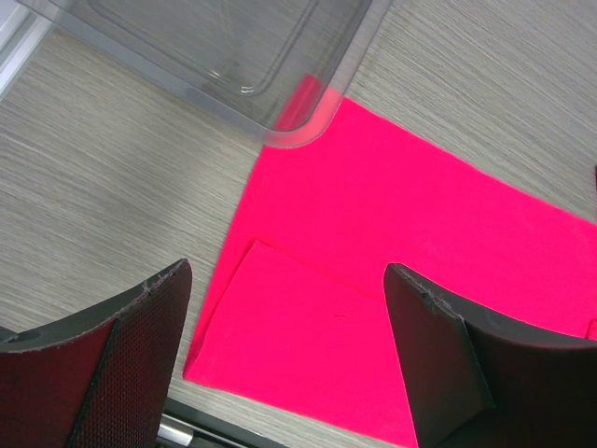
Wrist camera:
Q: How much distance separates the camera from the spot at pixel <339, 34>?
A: Approximately 39.1 centimetres.
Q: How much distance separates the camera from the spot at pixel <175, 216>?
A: Approximately 33.3 centimetres.
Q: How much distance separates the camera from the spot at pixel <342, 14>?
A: Approximately 39.4 centimetres.
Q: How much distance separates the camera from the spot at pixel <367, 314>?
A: Approximately 37.0 centimetres.
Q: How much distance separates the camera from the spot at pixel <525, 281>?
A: Approximately 42.1 centimetres.
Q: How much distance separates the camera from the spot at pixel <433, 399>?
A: Approximately 10.1 centimetres.
